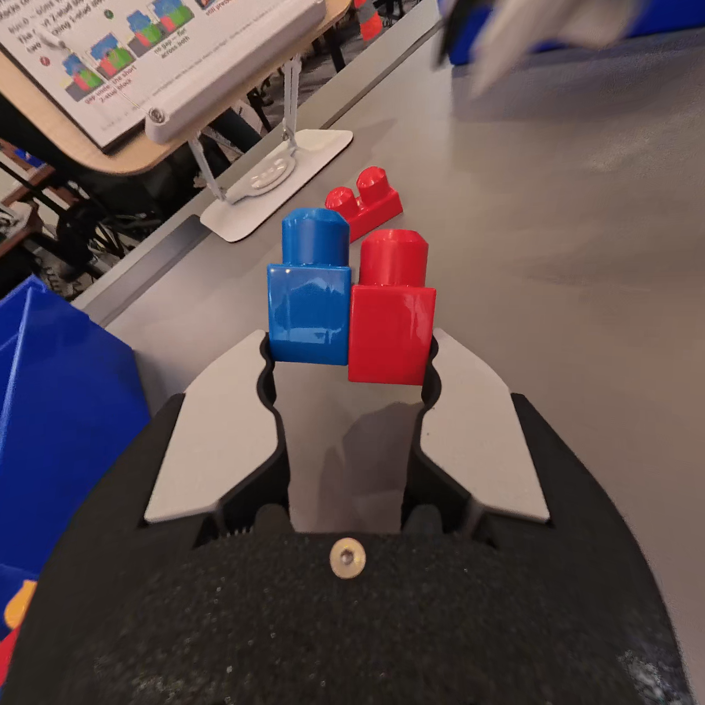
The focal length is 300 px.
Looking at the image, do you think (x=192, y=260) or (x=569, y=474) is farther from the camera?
(x=192, y=260)

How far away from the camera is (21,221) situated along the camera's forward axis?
1.668 m

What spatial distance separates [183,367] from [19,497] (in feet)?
0.561

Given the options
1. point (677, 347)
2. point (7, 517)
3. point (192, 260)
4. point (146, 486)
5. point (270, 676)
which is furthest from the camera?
point (192, 260)

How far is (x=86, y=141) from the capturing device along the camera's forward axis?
9.92 inches

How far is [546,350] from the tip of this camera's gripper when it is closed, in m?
0.107

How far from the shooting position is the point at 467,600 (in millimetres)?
44

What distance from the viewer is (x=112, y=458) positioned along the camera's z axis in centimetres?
18.1

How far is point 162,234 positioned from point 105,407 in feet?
1.343

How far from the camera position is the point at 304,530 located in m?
0.160

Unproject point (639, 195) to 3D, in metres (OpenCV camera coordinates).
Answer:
(0.179, -0.098, 0.185)

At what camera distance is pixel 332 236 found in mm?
109

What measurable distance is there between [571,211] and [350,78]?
1.790ft

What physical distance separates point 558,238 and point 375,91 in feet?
1.410

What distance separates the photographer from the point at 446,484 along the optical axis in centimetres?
6.5

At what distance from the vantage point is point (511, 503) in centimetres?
6.1

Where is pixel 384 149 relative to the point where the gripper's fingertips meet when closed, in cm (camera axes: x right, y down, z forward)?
(3.9, -22.8, 20.3)

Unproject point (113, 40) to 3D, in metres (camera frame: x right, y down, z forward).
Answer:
(-0.198, -0.258, 0.245)

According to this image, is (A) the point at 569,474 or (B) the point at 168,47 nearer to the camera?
(A) the point at 569,474

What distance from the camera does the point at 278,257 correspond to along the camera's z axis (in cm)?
31.8

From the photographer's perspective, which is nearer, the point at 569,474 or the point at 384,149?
the point at 569,474

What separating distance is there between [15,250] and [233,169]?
6.644 ft

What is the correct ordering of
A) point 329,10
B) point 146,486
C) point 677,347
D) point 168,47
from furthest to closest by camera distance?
point 329,10
point 168,47
point 677,347
point 146,486

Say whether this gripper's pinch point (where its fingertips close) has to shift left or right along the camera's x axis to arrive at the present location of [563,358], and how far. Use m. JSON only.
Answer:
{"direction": "right", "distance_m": 0.110}

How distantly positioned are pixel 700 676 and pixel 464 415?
11.2cm

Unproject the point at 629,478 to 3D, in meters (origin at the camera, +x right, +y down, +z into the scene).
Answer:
(0.113, 0.051, 0.120)

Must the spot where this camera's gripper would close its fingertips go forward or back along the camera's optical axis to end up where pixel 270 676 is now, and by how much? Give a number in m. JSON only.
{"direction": "back", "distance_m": 0.105}
